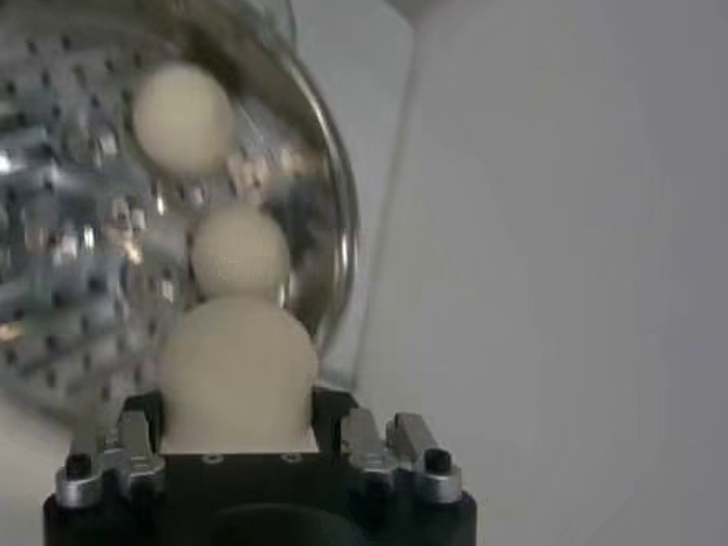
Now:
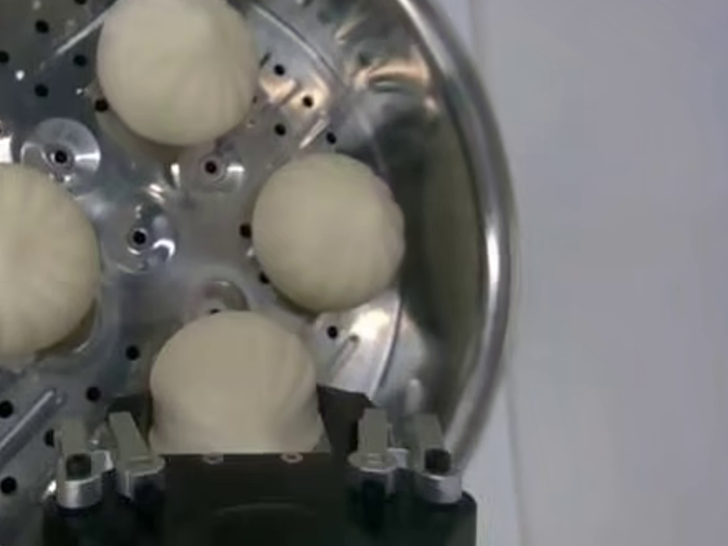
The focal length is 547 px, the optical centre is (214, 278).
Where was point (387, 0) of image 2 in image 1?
[319, 134]
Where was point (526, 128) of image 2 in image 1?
[398, 271]
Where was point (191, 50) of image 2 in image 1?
[198, 112]
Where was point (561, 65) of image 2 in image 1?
[430, 235]
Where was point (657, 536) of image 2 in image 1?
out of view
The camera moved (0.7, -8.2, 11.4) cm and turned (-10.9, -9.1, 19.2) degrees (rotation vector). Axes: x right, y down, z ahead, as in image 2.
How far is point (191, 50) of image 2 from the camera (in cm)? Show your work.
Same point in image 1: (198, 112)
Lens distortion: small
Without the rotation = (198, 112) rotated by (10.9, 9.1, -19.2) degrees = (209, -7)
Disparity in y = -7 - 50 = -57 px
Pixels from centre = -7 - 278 = -285 px
Depth = (focal length · move down - pixels from centre · move ahead) / disparity = (547 · (-8.2) - (-285) · 11.4) / (-57) = (-4485.4 - (-3249)) / (-57) = -1236.4 / (-57) = 21.7 cm
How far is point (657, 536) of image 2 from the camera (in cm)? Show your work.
Same point in image 1: out of view, so can't triangulate
Estimated depth ≈ 37.1 cm
